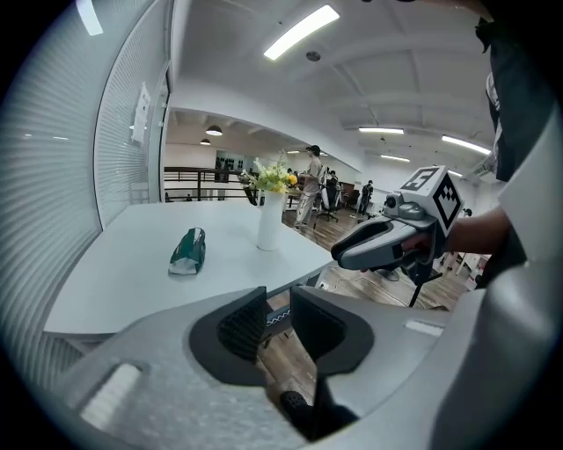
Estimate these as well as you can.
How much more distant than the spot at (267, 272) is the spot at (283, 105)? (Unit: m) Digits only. 2.21
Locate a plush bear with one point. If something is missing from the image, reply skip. skip
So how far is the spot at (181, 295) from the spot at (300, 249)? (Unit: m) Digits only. 0.47
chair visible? Yep.
